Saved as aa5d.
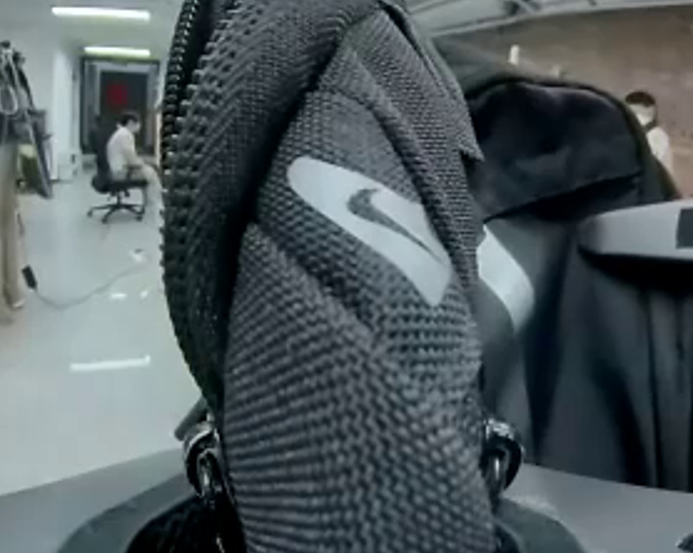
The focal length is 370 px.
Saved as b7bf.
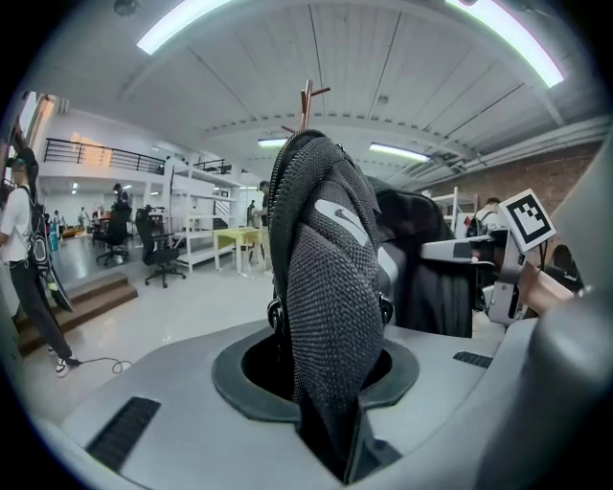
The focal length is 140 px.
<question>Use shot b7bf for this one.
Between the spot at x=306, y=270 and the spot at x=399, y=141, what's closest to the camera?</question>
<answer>spot at x=306, y=270</answer>
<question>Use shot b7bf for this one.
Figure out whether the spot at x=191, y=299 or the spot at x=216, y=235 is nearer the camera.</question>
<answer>spot at x=191, y=299</answer>
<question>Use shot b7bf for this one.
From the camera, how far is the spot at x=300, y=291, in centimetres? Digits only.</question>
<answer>6.3</answer>
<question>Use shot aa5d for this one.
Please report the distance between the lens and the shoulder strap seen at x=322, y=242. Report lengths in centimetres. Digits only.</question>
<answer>6.4</answer>
